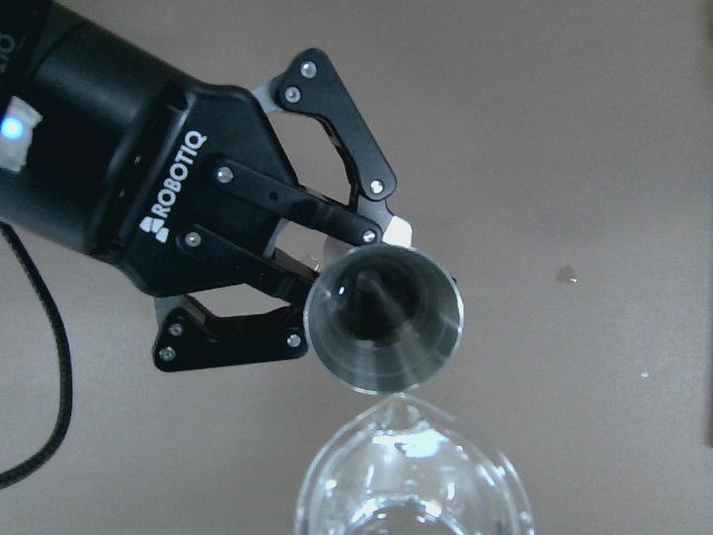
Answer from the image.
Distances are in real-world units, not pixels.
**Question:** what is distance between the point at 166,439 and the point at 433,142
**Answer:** Best guess: 12.1 in.

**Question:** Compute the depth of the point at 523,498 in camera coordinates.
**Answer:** Maybe 15.2 in.

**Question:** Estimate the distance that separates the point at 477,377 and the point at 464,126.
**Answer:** 7.1 in or so.

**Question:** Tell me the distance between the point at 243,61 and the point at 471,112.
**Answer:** 6.5 in

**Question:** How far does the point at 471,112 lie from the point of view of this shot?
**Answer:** The camera is 14.1 in from the point at 471,112.

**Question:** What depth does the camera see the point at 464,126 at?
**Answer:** That's 14.1 in.

